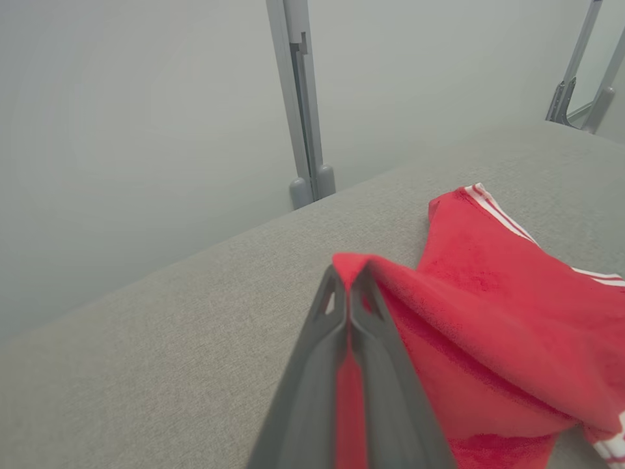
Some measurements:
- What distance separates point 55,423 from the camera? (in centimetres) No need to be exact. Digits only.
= 25
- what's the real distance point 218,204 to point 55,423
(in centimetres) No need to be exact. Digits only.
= 45
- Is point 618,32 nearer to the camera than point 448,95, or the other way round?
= point 448,95
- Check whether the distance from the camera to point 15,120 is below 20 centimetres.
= Nope.
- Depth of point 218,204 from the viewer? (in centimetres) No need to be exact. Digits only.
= 65
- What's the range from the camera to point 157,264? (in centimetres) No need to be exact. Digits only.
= 65
